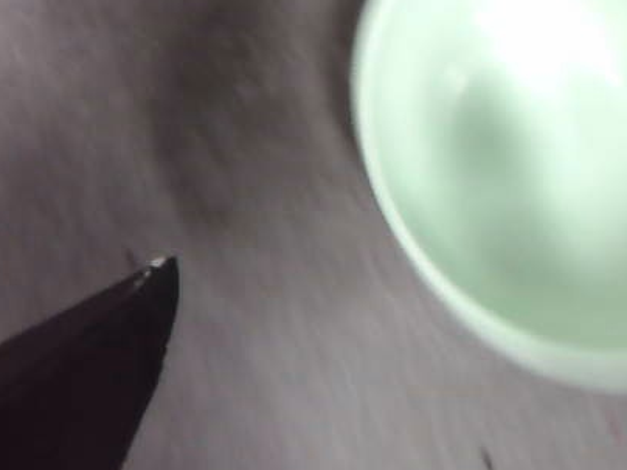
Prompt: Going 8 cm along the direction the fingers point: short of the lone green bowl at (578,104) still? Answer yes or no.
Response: Yes

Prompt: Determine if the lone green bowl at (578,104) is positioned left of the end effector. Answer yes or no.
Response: No

